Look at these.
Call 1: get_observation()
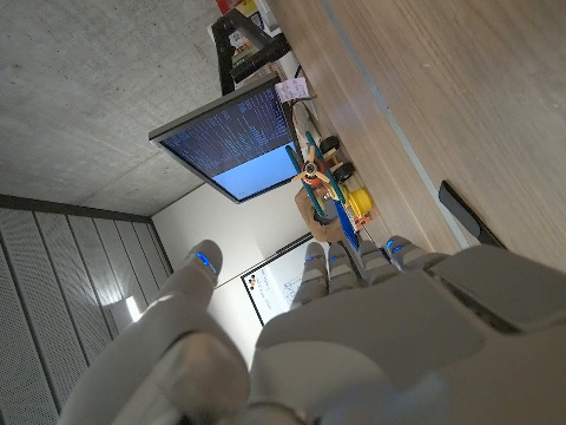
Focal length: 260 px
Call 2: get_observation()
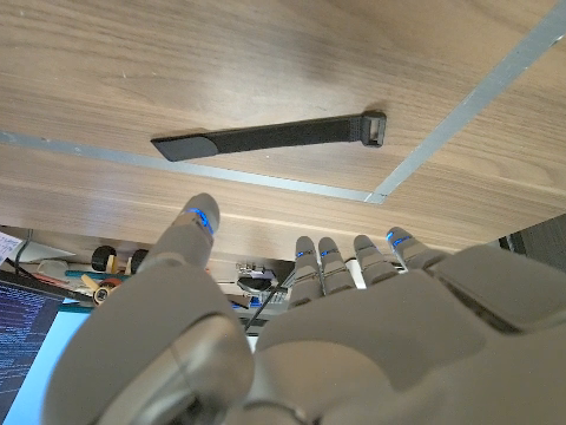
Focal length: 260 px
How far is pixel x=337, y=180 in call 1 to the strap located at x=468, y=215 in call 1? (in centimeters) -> 56.9 cm
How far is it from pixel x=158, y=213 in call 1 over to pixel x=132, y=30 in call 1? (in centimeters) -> 172.8 cm
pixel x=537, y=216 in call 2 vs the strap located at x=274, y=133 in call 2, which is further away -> pixel x=537, y=216 in call 2
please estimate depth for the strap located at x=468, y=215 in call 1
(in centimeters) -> 25.2 cm
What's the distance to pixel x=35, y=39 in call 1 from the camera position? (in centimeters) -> 91.9 cm
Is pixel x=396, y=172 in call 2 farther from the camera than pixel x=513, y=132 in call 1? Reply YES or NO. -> YES
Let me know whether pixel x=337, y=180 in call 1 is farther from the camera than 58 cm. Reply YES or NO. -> YES
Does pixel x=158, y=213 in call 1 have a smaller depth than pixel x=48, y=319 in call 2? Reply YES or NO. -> NO
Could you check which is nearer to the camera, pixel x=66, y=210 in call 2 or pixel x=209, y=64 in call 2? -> pixel x=209, y=64 in call 2
